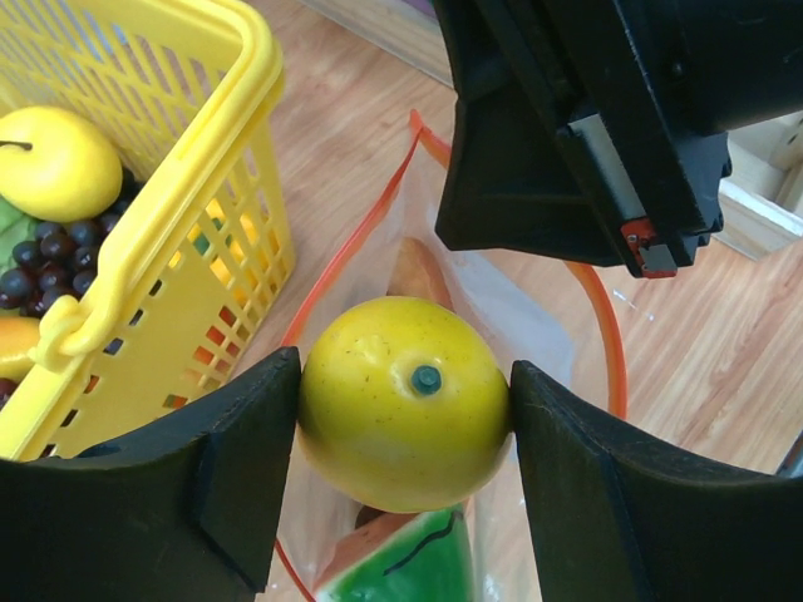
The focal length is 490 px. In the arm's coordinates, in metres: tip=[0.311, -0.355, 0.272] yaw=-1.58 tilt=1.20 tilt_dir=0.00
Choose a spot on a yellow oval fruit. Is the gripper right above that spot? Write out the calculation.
Yellow oval fruit: pixel (404, 401)
Going straight down, the gripper lands at: (406, 366)
Offset right in the picture ~ 0.000 m
Offset up in the picture ~ -0.014 m
Picture right, in the arm's axes = (cos(yaw), sin(yaw)) = (cos(-1.58), sin(-1.58)) = (-0.009, -1.000)
Picture up, in the arm's axes = (-sin(yaw), cos(yaw)) = (1.000, -0.009)
Move = offset right * picture right + offset up * picture up = 0.000 * (-0.009, -1.000) + (-0.014) * (1.000, -0.009) = (-0.014, 0.000) m
New position = tip + move = (0.311, -0.355) + (-0.014, 0.000) = (0.297, -0.355) m
Distance to move = sqrt((-0.014)**2 + 0.000**2) = 0.014 m
Lined up (within 0.02 m)? 0.014 < 0.02, so yes
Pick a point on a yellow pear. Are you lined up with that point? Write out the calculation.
Yellow pear: pixel (57, 164)
Going straight down, the gripper lands at: (406, 366)
Offset right in the picture ~ -0.246 m
Offset up in the picture ~ 0.161 m
Picture right, in the arm's axes = (cos(yaw), sin(yaw)) = (cos(-1.58), sin(-1.58)) = (-0.009, -1.000)
Picture up, in the arm's axes = (-sin(yaw), cos(yaw)) = (1.000, -0.009)
Move = offset right * picture right + offset up * picture up = -0.246 * (-0.009, -1.000) + 0.161 * (1.000, -0.009) = (0.163, 0.245) m
New position = tip + move = (0.311, -0.355) + (0.163, 0.245) = (0.474, -0.110) m
Distance to move = sqrt(0.163**2 + 0.245**2) = 0.294 m
Lined up (within 0.02 m)? 0.294 >= 0.02, so no
